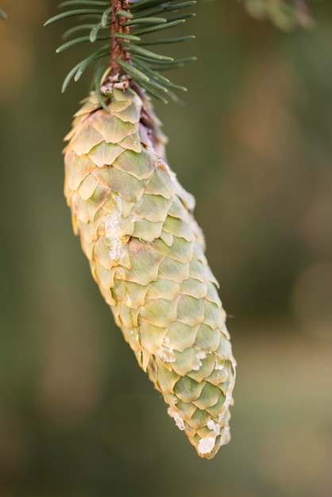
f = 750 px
In this picture, how far from the camera is the green pine cone located at (151, 260), in millimeters? Just the number. 229
Depth to the surface at (113, 105), please. Use millimeters. Just the number. 237
what is distance of the surface at (128, 202) to the camera
Use millimeters. Just the number. 229
Camera distance of the surface at (127, 212), in millimeters? Just the number. 229
Could you tell me how far apart the surface at (128, 202) and the green pine cone located at (151, 260) really are, in millimeters? Just the number. 19
What is the distance between the camera and the surface at (191, 351), in millimeters? Just the number. 228
